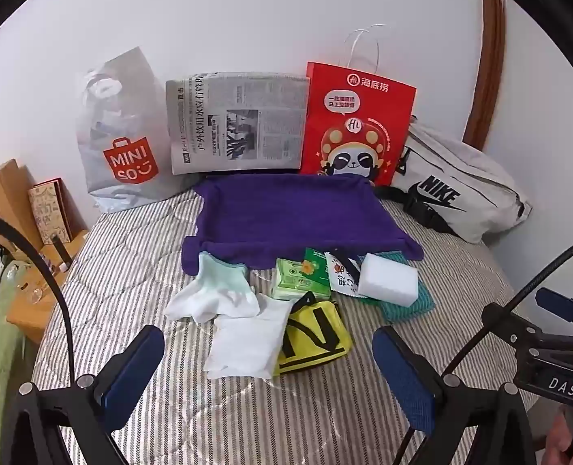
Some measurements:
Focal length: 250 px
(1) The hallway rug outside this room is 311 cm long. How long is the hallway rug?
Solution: 311 cm
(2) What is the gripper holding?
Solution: The gripper isn't holding anything.
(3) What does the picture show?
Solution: Robot gripper parts frame a striped surface with a purple cloth, some crumpled white and teal pieces, small packets and a yellow and black item, with bags and a folded newspaper along the wall behind.
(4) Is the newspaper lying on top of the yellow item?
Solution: No, the newspaper is standing against the wall at the back.
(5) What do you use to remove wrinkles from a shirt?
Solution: An iron
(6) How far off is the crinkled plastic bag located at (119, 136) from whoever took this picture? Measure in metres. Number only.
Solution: 0.319
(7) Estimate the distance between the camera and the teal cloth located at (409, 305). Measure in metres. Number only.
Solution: 0.301
